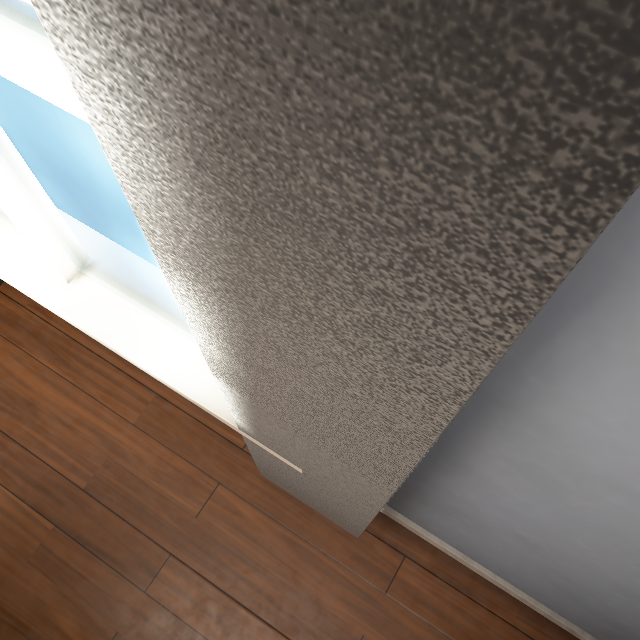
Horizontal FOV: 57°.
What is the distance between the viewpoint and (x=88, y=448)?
200.5 centimetres

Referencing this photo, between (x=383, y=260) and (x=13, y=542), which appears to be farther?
(x=13, y=542)

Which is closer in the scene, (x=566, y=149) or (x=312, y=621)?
(x=566, y=149)

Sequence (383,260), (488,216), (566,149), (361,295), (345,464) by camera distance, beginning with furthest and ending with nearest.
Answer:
(345,464) → (361,295) → (383,260) → (488,216) → (566,149)

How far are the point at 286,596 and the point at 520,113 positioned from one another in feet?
6.081

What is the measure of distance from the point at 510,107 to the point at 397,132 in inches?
2.32

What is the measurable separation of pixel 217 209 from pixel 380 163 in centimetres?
18.6

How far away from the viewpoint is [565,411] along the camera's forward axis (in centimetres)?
70.5

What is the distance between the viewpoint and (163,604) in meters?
1.808

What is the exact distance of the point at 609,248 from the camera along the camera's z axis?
0.454m

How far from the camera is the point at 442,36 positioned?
21.8cm

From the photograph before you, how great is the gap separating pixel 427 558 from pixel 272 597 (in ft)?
1.634

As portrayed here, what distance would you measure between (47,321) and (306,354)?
1878mm

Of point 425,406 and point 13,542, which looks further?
point 13,542

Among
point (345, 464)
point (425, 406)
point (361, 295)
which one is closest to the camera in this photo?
point (361, 295)

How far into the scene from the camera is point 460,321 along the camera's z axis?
0.379 m

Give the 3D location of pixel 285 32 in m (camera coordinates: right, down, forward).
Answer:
(-0.015, -0.127, 0.260)

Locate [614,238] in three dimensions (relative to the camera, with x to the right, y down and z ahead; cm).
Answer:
(22.1, -6.1, 44.3)

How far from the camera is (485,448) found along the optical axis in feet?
3.140

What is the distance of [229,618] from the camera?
1.793 m

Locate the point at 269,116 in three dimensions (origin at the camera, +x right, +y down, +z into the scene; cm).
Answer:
(-2.7, -10.9, 31.7)

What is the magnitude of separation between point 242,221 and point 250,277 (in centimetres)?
9.1

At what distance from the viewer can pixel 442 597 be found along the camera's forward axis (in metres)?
1.820
